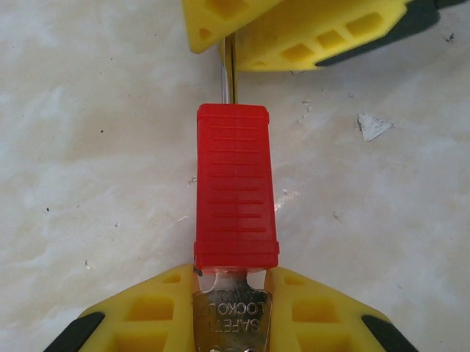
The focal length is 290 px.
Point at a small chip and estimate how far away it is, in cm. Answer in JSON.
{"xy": [373, 126], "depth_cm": 12.7}
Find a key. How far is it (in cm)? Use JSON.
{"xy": [231, 312], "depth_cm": 8.0}
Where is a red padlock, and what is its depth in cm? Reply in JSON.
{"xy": [235, 191], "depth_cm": 7.7}
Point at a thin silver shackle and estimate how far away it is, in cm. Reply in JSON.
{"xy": [228, 80], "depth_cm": 10.7}
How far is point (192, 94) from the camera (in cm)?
12.5
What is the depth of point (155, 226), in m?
0.108
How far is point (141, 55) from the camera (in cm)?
12.8
